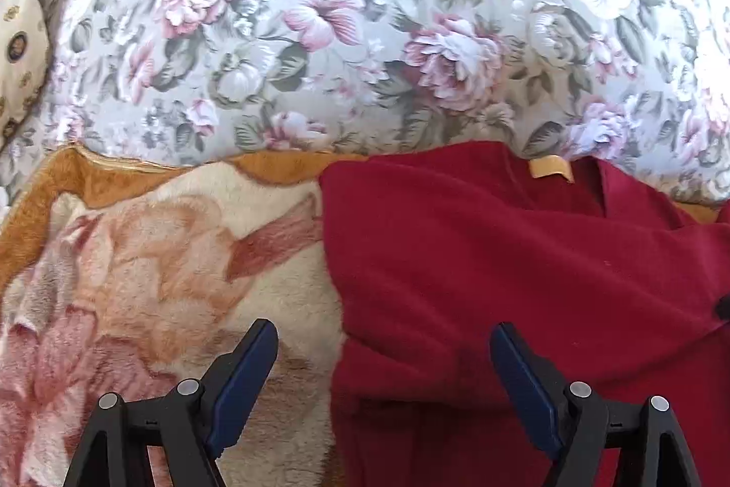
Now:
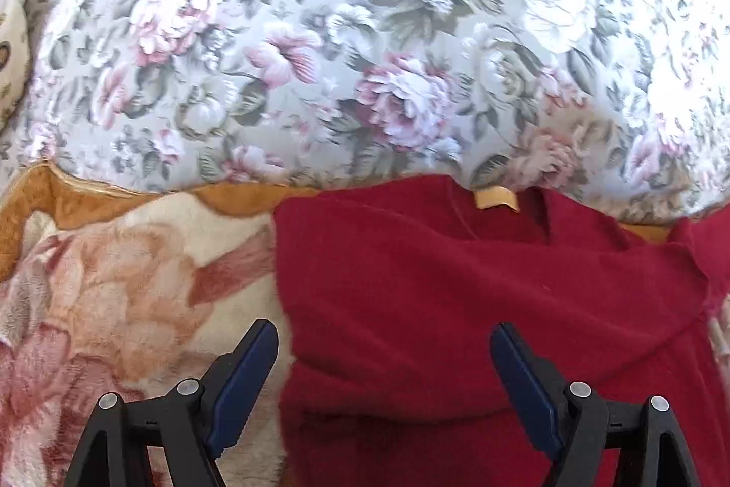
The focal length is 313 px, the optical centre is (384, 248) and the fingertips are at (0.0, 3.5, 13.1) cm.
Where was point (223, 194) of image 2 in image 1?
[263, 163]
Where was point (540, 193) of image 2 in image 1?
[595, 164]
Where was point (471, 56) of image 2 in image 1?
[522, 19]
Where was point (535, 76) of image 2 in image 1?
[586, 41]
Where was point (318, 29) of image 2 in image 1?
out of view
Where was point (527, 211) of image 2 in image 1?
[581, 182]
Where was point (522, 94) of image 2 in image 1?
[574, 60]
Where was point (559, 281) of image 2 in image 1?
[615, 256]
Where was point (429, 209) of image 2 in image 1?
[483, 176]
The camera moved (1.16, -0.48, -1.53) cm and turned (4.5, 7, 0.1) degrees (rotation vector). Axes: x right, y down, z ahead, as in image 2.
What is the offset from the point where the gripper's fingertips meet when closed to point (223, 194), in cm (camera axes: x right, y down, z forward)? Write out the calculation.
In image 1: (263, 163)
Lens distortion: too large to triangulate
Depth by eye ~ 24.0 cm
Right of the camera ~ -13.7 cm
Down from the camera ~ -4.5 cm
Offset = (right, down, depth) - fingertips = (-13.7, -4.5, 24.0) - (0.0, 3.5, 13.1) = (-13.7, -8.0, 10.9) cm
Would the fingertips close on that exact spot? no
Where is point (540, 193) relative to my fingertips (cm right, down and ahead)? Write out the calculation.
In image 1: (595, 164)
Lens distortion: too large to triangulate
Depth by eye ~ 28.7 cm
Right of the camera ~ 16.0 cm
Down from the camera ~ -5.6 cm
Offset = (right, down, depth) - fingertips = (16.0, -5.6, 28.7) - (0.0, 3.5, 13.1) = (16.0, -9.1, 15.6) cm
Would the fingertips close on that exact spot? no
